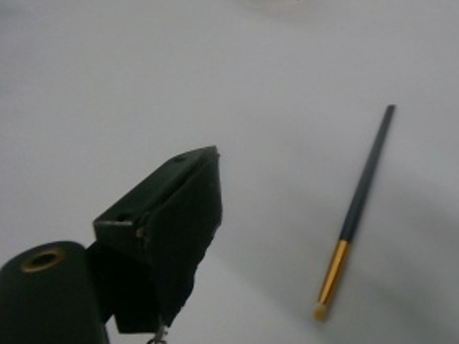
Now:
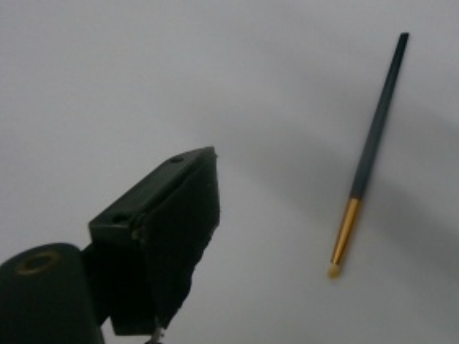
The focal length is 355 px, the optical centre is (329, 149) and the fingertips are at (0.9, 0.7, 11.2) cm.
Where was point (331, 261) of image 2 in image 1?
[318, 301]
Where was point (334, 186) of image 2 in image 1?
[324, 228]
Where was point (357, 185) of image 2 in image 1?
[347, 229]
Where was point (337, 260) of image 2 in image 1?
[324, 300]
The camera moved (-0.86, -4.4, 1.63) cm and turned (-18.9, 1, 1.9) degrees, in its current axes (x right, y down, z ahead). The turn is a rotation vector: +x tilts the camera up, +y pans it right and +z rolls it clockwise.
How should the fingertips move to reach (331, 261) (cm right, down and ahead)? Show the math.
Match in image 1: (318, 301)
Lens distortion: small
With the camera's turn undone = (318, 301) rotated by (18.9, -1, -1.9) degrees = (316, 176)
Shift in y = 176 - 261 = -85 px
Pixels from centre = 176 - 149 = 27 px
Depth = (focal length · move down - pixels from centre · move ahead) / shift = (355 · (-4.4) - 27 · 1.63) / (-85) = (-1562 - 44.01) / (-85) = -1606.01 / (-85) = 18.9 cm
Right of the camera = (x - centre x) · depth / focal length = (331 - 329) · 18.9 / 355 = 0.1 cm
Down from the camera = (y - centre y) · depth / focal length = (261 - 149) · 18.9 / 355 = 6.0 cm
Offset = (right, down, depth) - fingertips = (0.1, 6.0, 18.9) - (0.9, 0.7, 11.2) = (-0.8, 5.3, 7.7) cm
Between the fingers? no
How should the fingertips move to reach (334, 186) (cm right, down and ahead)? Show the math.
Match in image 1: (324, 228)
Lens distortion: small
With the camera's turn undone = (324, 228) rotated by (18.9, -1, -1.9) degrees = (319, 110)
Shift in y = 110 - 186 = -76 px
Pixels from centre = 110 - 149 = -39 px
Depth = (focal length · move down - pixels from centre · move ahead) / shift = (355 · (-4.4) - (-39) · 1.63) / (-76) = (-1562 - (-63.57)) / (-76) = -1498.43 / (-76) = 19.7 cm
Right of the camera = (x - centre x) · depth / focal length = (334 - 329) · 19.7 / 355 = 0.3 cm
Down from the camera = (y - centre y) · depth / focal length = (186 - 149) · 19.7 / 355 = 2.1 cm
Offset = (right, down, depth) - fingertips = (0.3, 2.1, 19.7) - (0.9, 0.7, 11.2) = (-0.6, 1.4, 8.5) cm
Between the fingers? no
